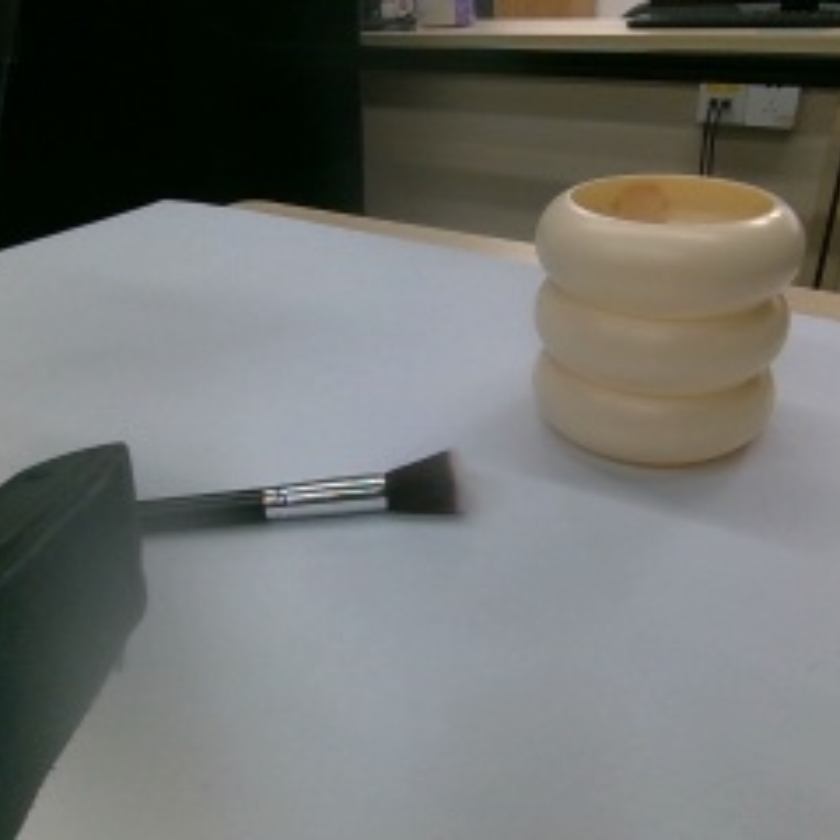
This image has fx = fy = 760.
Where should a robot be, right or left of the cream ribbed holder at (x=670, y=250), to push it away from the side edge of the picture it's nearest?
Answer: Right.
To reach the cream ribbed holder at (x=670, y=250) from the image centre, should the gripper move towards or away from the image's left edge?
Answer: Away from.
